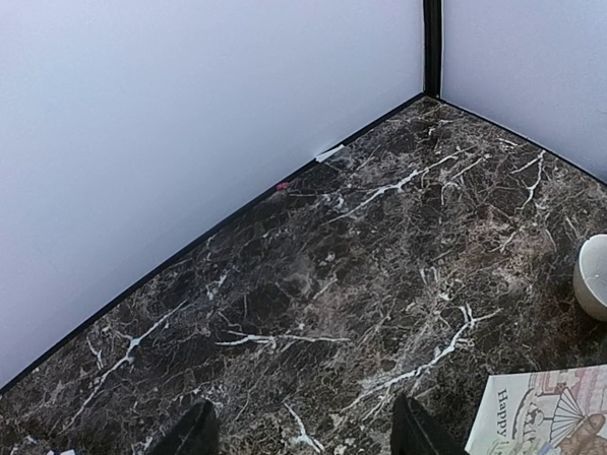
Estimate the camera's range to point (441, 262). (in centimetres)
44.2
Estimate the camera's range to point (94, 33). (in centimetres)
31.5
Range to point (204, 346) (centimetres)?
42.4
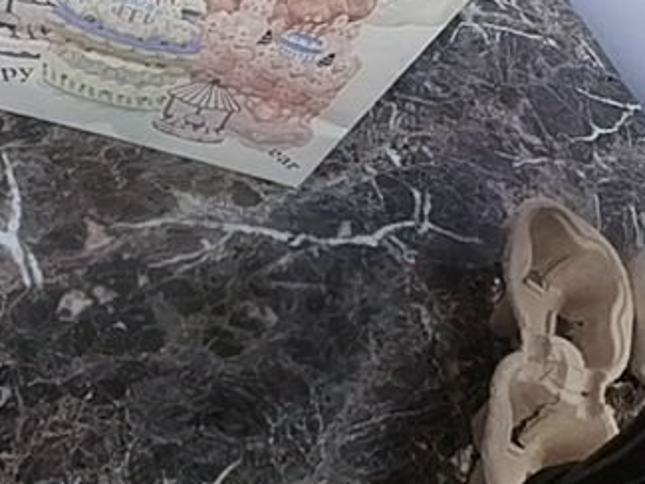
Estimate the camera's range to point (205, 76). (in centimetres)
29.6
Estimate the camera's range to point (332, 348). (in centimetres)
33.4
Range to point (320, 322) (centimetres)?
33.8
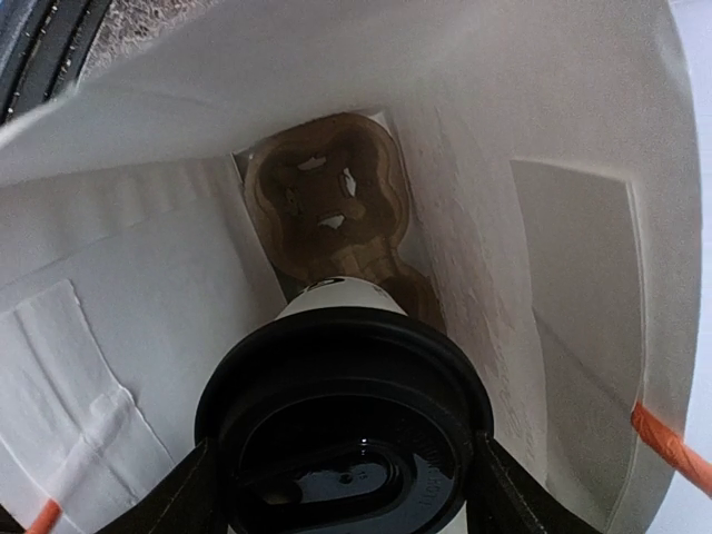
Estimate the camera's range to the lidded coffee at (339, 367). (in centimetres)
8.2
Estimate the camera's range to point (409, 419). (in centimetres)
8.1
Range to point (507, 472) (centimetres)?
7.0
